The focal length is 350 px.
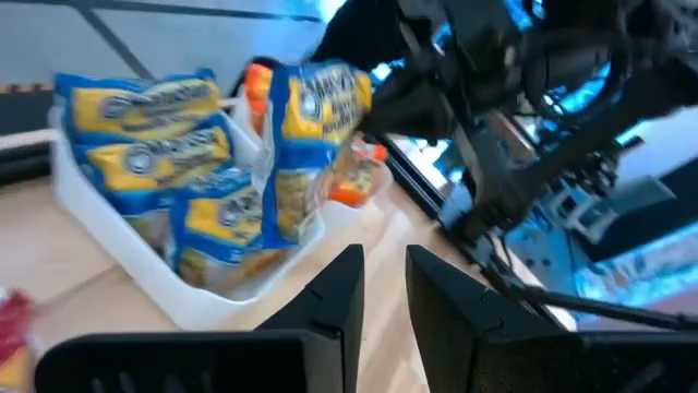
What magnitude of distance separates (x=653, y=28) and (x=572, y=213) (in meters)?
3.025

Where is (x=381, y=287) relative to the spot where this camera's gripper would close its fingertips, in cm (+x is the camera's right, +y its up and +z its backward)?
(2.8, -9.6, -35.9)

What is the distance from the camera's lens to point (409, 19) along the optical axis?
0.287 metres

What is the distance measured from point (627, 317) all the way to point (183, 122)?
27.77 inches

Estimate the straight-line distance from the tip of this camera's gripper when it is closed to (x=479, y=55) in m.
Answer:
0.184

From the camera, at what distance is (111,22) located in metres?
1.675

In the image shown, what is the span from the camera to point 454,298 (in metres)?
0.070

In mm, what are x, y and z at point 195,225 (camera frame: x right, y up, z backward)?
(-111, -17, -249)

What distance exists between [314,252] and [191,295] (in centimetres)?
19.6

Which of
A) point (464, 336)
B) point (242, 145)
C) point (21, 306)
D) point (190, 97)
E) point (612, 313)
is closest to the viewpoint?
point (464, 336)

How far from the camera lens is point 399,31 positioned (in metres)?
0.306

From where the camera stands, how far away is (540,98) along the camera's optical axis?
27.2 cm

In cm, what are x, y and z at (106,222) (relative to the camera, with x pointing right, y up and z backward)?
(-18.0, -1.5, -25.6)

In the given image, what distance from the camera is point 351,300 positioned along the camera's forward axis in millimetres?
69

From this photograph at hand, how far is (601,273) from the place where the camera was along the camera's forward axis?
11.441ft

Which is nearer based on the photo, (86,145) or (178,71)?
(86,145)

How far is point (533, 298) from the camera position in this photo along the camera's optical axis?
638mm

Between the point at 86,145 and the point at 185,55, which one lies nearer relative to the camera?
the point at 86,145

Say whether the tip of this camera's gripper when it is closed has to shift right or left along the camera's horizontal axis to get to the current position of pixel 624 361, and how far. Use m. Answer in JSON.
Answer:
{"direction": "right", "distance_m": 0.018}

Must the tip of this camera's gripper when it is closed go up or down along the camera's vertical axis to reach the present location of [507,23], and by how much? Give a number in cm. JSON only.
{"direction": "up", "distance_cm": 12.6}

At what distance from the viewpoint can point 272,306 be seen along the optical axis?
1.151 feet

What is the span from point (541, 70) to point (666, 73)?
32.1 centimetres

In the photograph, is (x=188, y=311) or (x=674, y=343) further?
(x=188, y=311)

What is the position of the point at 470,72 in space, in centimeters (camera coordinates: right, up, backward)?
(8.5, 9.3, -25.4)

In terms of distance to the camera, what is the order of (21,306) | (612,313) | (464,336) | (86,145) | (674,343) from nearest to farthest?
(674,343) < (464,336) < (21,306) < (86,145) < (612,313)

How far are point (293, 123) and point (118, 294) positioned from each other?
196mm

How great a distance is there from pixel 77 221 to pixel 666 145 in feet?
13.542
